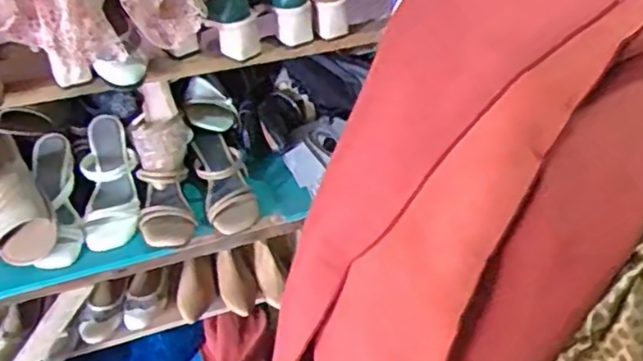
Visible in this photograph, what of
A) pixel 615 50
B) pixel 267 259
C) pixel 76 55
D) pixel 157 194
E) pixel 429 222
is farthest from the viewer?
pixel 267 259

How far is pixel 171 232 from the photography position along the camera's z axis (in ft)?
3.29

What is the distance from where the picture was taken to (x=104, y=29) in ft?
2.55

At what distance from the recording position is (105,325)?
1.27 meters

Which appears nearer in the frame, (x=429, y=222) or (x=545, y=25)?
(x=545, y=25)

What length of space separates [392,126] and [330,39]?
219 millimetres

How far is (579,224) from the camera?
0.78m

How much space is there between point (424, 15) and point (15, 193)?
66.1cm

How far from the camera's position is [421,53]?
0.82 meters

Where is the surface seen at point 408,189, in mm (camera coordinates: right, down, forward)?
(119, 13, 873)

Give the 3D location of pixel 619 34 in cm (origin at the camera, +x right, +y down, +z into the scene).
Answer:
(30.9, -15.1, 66.1)

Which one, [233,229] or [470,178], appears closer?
[470,178]

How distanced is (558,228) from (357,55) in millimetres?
471

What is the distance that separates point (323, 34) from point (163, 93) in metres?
0.29

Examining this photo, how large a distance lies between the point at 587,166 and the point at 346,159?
336 millimetres

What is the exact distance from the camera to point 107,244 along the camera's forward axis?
1.00 metres

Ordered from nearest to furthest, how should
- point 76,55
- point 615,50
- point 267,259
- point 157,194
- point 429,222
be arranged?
1. point 615,50
2. point 76,55
3. point 429,222
4. point 157,194
5. point 267,259

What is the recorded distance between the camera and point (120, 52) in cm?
77.3

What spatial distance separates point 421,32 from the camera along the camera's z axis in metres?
0.82

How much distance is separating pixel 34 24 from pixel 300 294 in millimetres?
602

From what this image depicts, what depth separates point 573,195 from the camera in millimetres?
772

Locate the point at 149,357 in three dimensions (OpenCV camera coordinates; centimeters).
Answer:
(-38.2, 39.3, 142.1)

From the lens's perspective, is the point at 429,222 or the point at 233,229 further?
the point at 233,229
